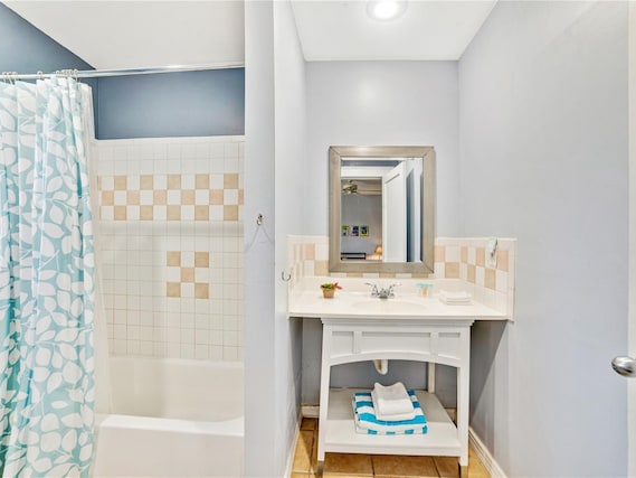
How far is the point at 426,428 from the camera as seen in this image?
4.91ft

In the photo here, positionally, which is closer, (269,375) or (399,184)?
(269,375)

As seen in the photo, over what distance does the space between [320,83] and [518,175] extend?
4.49 ft

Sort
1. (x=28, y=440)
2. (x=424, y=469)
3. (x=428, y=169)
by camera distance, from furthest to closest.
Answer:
(x=428, y=169) → (x=424, y=469) → (x=28, y=440)

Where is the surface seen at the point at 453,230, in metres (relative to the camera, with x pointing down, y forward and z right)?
(-0.06, 1.96, 0.91)

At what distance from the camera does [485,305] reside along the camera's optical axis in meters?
1.54

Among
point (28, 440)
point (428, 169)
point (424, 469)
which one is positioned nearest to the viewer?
point (28, 440)

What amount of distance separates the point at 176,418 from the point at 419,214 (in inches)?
81.4

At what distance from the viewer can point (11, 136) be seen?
4.07 ft

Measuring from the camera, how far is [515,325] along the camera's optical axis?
1.30m

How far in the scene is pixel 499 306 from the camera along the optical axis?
141 cm

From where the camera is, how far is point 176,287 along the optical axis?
6.56 ft

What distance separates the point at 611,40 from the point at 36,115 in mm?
2020

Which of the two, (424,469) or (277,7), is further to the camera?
(424,469)

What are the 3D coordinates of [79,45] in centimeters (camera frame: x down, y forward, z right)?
(-117, 186, -143)

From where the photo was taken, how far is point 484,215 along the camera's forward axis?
1604 mm

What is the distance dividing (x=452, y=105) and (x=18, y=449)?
9.00ft

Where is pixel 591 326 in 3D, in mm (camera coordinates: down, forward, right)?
(269, 882, 846)

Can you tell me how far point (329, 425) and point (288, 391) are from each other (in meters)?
0.31

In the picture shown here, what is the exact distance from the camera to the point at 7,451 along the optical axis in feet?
3.89

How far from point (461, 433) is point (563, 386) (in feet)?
2.02

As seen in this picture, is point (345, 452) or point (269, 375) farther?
point (345, 452)

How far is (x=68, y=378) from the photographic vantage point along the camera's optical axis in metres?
1.23
